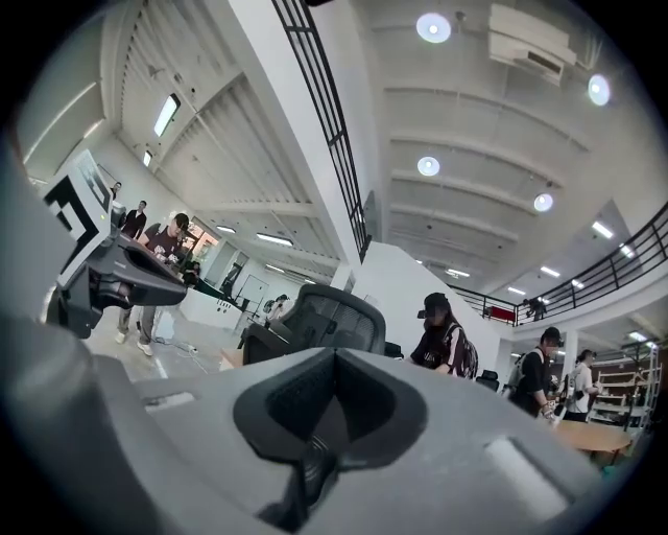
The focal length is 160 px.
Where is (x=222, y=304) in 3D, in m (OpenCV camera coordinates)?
(-2.879, 0.971, 3.427)

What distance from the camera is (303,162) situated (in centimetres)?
129.5

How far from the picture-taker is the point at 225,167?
76.38 inches

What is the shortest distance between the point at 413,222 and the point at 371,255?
3.349 m

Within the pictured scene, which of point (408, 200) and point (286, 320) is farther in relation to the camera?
point (408, 200)

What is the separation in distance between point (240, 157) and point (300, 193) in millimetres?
993

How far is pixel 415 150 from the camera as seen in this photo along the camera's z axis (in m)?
3.575

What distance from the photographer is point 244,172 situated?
77.42 inches

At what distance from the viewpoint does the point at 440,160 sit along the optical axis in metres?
3.452

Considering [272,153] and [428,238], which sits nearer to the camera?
[272,153]

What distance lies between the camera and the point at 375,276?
12.605 feet

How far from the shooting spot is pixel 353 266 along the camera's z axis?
342.2 centimetres

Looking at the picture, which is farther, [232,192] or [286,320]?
[232,192]

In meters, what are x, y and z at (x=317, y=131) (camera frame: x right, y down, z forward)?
(-0.176, -1.313, 1.237)

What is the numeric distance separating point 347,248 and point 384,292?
157.8 centimetres

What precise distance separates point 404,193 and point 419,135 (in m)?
2.172

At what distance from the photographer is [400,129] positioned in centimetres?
318.3
